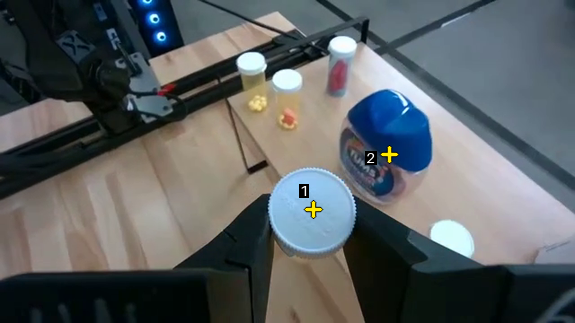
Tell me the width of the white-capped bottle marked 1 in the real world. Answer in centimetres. 2.7 centimetres
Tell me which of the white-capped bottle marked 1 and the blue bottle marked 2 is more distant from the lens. the blue bottle
